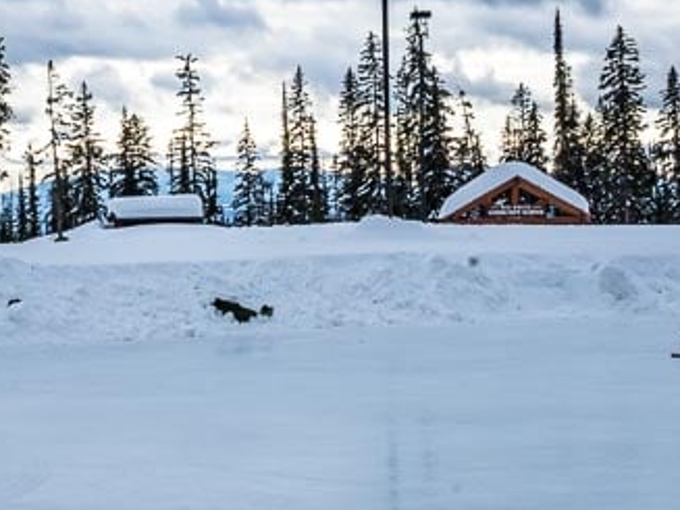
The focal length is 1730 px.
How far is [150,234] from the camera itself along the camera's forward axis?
4430 centimetres

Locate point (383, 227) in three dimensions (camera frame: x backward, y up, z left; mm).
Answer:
(-42357, 656, -1046)

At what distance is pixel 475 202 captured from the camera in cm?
7623

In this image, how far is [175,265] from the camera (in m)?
36.2

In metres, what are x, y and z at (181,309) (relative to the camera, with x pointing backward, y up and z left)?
(-33.34, -1.04, 3.04)

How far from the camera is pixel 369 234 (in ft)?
137

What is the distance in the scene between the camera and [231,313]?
33564mm

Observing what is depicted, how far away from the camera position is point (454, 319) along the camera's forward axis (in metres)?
34.4

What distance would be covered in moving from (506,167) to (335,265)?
4070 centimetres

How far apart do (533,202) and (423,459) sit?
6332 cm

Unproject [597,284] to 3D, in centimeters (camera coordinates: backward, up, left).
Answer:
(-3728, -61, -540)

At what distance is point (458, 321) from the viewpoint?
3420cm

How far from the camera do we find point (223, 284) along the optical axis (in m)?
35.1

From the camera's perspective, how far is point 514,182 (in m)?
76.7
